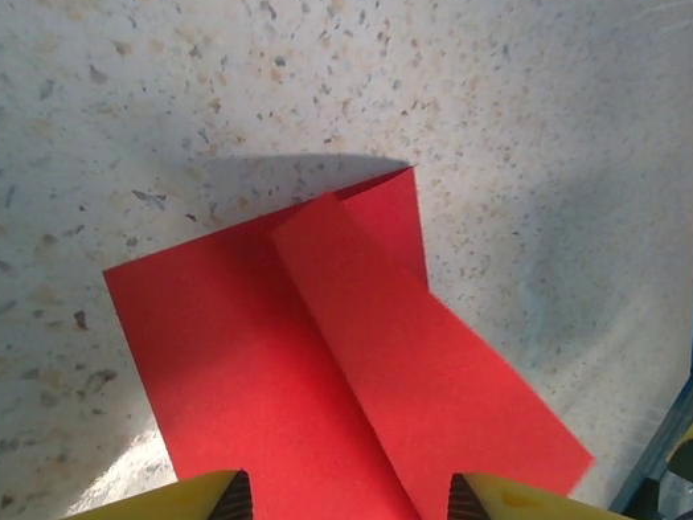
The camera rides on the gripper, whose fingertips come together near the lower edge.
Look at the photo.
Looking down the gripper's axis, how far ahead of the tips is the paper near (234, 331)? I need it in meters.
around 0.033 meters
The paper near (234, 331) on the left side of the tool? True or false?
true
